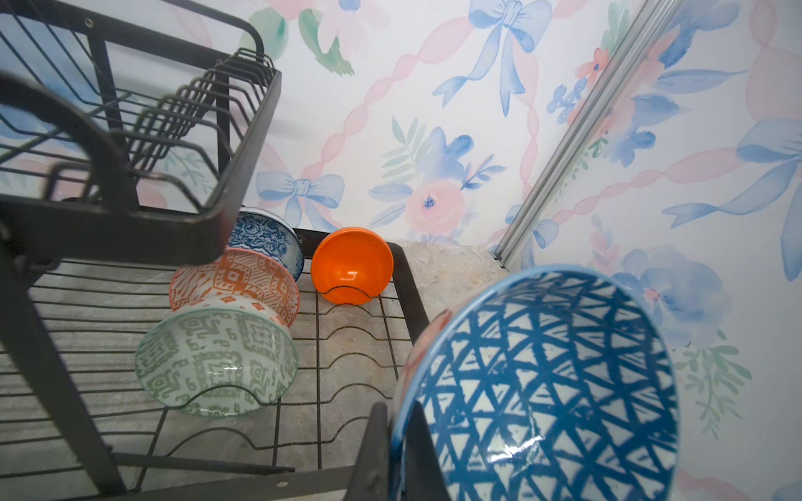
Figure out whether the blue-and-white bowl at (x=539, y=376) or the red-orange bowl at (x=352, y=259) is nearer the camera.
blue-and-white bowl
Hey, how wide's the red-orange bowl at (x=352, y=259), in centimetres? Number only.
11.2
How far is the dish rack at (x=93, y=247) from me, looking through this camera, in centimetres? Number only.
7.9
